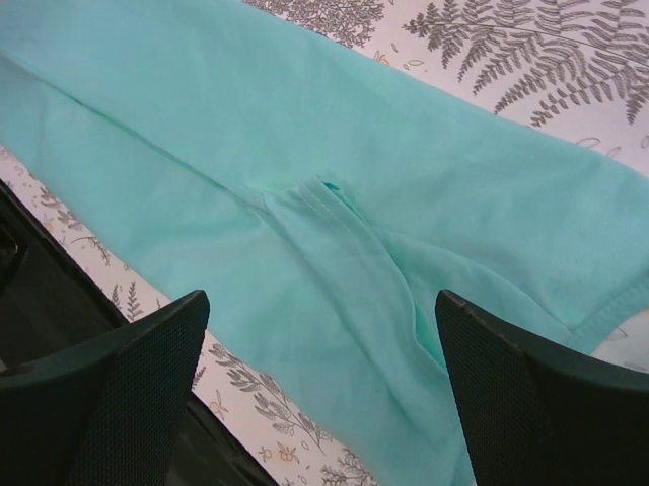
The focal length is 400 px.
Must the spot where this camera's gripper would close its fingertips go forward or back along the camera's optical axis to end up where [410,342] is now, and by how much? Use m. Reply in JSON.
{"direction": "forward", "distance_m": 0.096}

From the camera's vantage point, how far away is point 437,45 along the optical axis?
0.799 ft

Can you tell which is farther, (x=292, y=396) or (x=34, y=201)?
(x=34, y=201)

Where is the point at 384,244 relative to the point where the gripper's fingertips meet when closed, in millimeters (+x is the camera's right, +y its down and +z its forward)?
(39, -21, 103)

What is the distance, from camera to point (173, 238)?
0.314 meters

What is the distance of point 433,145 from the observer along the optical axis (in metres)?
0.243

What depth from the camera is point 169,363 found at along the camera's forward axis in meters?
0.112

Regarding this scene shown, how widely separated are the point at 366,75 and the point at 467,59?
63 mm

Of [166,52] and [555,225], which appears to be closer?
[555,225]

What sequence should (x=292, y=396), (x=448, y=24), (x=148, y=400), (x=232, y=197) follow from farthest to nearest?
(x=232, y=197) → (x=292, y=396) → (x=448, y=24) → (x=148, y=400)

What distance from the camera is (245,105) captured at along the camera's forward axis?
293mm

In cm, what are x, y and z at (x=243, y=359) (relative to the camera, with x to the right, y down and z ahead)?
(-5.8, 8.1, 28.7)

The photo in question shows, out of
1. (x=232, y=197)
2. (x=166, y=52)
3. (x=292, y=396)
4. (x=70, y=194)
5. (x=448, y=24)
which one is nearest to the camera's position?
(x=448, y=24)

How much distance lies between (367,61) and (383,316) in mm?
166

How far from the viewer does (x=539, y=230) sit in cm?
22.0

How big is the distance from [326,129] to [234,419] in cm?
21.7

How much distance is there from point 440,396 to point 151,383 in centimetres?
18.6

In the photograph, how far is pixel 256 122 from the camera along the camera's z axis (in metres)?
0.289

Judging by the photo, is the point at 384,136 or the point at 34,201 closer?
the point at 384,136

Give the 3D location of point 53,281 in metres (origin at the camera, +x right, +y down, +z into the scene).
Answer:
(-0.254, 0.032, 0.369)

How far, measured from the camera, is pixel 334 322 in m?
0.263

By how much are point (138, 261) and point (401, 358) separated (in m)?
0.223

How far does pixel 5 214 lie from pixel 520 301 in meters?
0.467

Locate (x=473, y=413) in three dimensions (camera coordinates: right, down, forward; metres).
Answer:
(0.042, 0.047, 0.111)

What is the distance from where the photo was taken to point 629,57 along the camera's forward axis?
0.207 metres

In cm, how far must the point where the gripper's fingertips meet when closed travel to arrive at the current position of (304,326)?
12.7

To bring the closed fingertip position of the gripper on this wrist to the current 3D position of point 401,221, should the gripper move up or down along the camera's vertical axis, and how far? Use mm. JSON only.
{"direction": "up", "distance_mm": 35}
